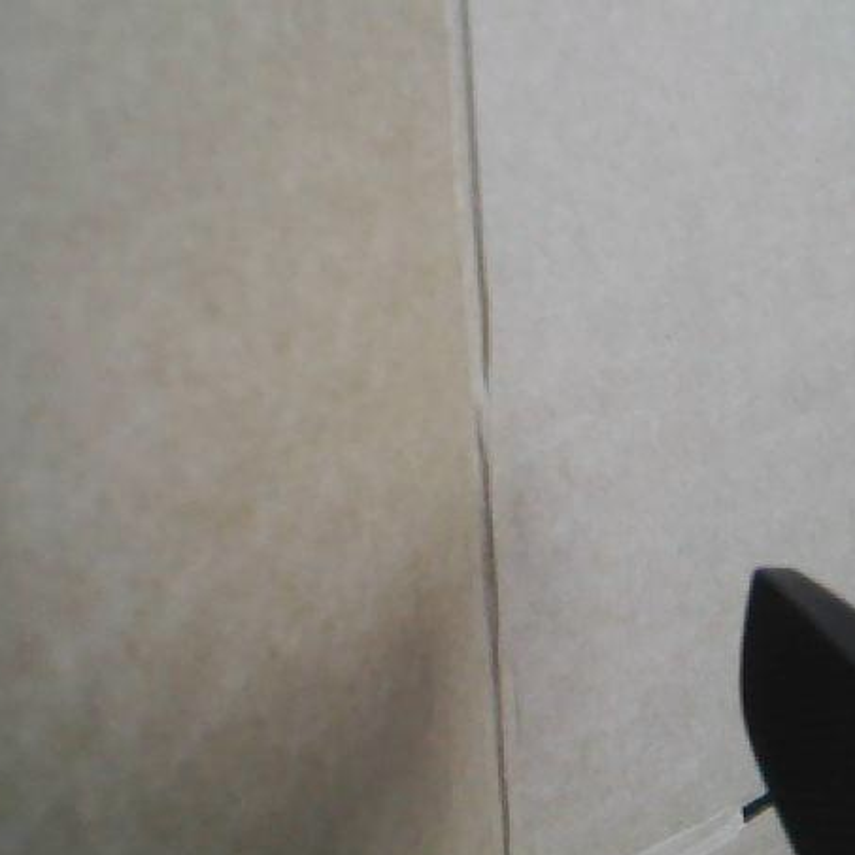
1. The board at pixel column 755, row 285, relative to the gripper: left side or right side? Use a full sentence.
Horizontally, the board at pixel column 755, row 285 is offset from the gripper to the right.
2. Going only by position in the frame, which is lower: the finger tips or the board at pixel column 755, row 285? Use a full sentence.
In the frame, the finger tips appear lower than the board at pixel column 755, row 285.
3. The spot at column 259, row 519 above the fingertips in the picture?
Yes.
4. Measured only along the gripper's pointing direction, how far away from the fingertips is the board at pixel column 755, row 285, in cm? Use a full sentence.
To be level with the board at pixel column 755, row 285, the gripper must still advance 6.2 cm.
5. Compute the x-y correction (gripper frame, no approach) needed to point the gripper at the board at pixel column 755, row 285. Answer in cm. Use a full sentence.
In the end effector's frame, pointing the fingers straight at the board at pixel column 755, row 285 calls for a shift of 5.4 cm to the right and 3.3 cm up.
